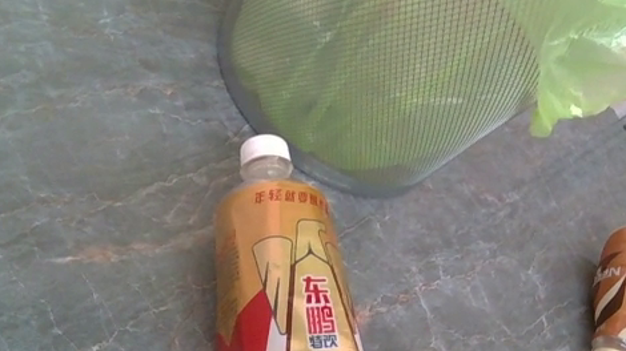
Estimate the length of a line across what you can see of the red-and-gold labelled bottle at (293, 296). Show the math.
Physical size ≈ 6.7 cm
Opposite edges: (217, 306), (347, 289)
Size in pixels = √((347 - 217)² + (306 - 289)²) = 131 px
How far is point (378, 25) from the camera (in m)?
0.281
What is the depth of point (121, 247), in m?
0.283
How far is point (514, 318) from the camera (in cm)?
43.0
